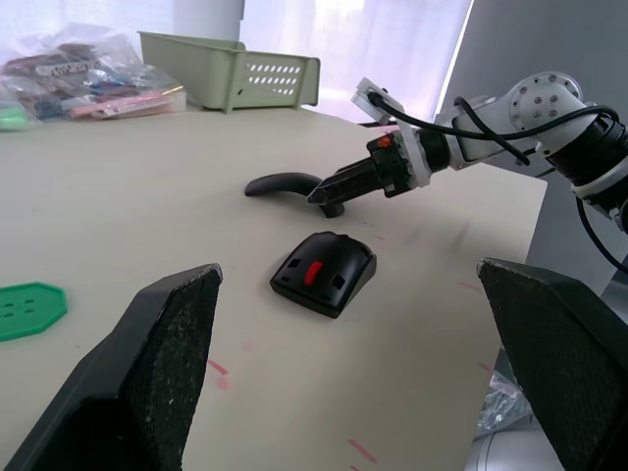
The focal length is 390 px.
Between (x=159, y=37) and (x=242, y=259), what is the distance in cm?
61.1

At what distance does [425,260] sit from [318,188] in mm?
128

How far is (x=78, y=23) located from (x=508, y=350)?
967 mm

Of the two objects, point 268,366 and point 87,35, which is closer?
point 268,366

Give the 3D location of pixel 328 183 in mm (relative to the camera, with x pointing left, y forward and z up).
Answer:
(-14, 391, 52)

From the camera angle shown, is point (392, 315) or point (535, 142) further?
point (535, 142)

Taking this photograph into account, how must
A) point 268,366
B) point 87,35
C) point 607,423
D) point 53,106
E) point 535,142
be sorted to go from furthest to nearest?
point 87,35, point 53,106, point 535,142, point 268,366, point 607,423

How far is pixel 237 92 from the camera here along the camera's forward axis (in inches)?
31.22

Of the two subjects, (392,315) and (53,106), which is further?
(53,106)

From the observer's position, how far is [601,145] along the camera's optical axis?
32.7cm

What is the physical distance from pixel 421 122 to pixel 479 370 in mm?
213

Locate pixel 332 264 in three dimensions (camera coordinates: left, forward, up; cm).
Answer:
(-1.3, 27.9, -2.1)

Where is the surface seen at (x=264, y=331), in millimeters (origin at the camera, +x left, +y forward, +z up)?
(31, 239, -59)

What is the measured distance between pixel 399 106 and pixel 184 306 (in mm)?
305

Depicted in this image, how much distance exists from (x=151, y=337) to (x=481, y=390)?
212 mm

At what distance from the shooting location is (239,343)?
0.740 ft

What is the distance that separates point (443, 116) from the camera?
36.2cm

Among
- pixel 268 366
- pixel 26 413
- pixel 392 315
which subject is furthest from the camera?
pixel 392 315

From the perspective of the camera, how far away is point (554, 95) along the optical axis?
325 millimetres

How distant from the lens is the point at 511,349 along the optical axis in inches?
3.48

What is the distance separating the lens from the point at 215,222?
360 millimetres

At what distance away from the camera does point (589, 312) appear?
0.067 meters

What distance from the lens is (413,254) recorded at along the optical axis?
0.358 metres
